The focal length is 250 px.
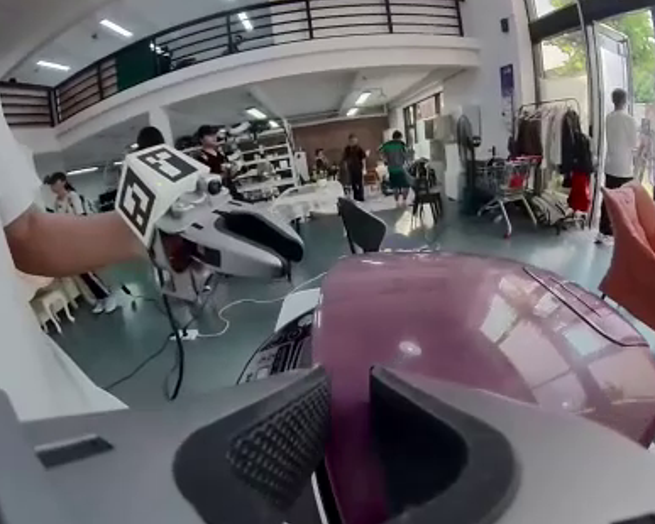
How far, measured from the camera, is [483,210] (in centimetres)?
295.2

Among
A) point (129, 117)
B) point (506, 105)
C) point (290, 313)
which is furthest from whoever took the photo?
point (129, 117)

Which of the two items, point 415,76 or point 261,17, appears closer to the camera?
point 261,17

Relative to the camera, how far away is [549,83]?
6.992 feet

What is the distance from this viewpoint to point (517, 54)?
7.225 feet

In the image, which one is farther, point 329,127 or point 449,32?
point 329,127

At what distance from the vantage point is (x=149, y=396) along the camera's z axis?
1.434m

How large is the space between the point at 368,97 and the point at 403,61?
1668 millimetres

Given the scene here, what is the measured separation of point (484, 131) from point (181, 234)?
4632mm

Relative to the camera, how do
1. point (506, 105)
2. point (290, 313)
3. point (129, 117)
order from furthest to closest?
point (129, 117) > point (506, 105) > point (290, 313)

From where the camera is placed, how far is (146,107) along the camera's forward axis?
3395 millimetres

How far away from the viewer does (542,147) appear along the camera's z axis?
7.672 feet

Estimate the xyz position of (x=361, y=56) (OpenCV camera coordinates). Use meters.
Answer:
(0.444, -3.041, 3.115)

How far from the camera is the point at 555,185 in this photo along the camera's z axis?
2264mm

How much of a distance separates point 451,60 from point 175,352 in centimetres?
507.2

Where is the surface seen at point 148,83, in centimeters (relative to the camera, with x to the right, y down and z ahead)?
(-298.1, -280.4, 319.0)

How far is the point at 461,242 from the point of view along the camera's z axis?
2.557 meters

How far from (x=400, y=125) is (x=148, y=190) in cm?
593.2

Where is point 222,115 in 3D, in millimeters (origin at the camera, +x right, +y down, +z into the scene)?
(-2354, -3150, 4963)

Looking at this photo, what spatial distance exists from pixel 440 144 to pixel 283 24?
3.346 m

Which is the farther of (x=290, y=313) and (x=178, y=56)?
(x=178, y=56)

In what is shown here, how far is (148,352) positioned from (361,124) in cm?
524.5

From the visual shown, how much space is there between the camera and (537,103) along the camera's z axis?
7.687ft
